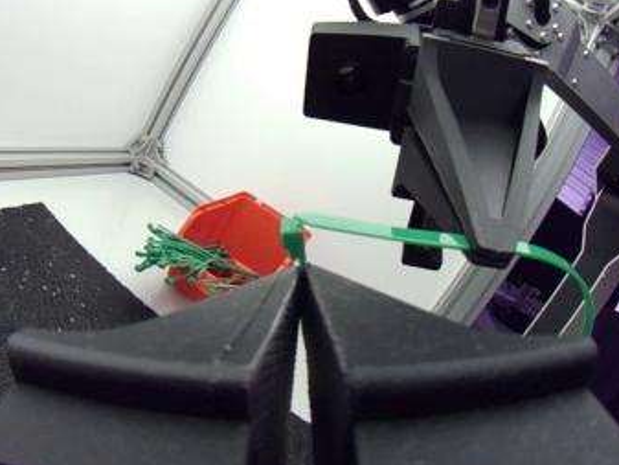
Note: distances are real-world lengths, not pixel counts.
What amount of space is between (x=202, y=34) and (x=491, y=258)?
0.84m

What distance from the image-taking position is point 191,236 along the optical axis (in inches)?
22.48

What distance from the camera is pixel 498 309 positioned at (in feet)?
4.98

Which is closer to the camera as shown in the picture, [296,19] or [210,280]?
[210,280]

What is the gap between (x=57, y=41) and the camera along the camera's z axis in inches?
19.63

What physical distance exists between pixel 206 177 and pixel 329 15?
1.379 feet

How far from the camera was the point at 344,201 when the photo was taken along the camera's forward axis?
797mm

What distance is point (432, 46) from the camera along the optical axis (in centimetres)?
12.9

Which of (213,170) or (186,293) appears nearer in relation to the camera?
(186,293)

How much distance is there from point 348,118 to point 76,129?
2.143 feet

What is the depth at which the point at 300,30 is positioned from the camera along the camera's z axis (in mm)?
757

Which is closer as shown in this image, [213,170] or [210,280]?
[210,280]

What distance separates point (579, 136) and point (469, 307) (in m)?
0.38

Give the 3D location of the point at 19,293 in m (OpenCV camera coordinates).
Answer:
(-0.301, 0.077, 0.359)

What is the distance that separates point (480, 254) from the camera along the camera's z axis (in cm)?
9.5

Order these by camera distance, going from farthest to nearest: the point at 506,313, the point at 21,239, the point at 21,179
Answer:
the point at 506,313 > the point at 21,179 > the point at 21,239

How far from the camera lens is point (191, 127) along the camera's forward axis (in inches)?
33.27

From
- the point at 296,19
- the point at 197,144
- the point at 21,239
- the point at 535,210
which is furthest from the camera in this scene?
the point at 197,144

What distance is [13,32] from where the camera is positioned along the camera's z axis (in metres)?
0.42

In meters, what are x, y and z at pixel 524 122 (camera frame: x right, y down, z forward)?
(0.071, -0.034, 0.121)

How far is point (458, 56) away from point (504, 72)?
0.059 feet

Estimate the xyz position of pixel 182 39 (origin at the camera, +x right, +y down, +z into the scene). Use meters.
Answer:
(-0.263, -0.391, 0.763)

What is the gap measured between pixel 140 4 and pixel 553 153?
0.79m
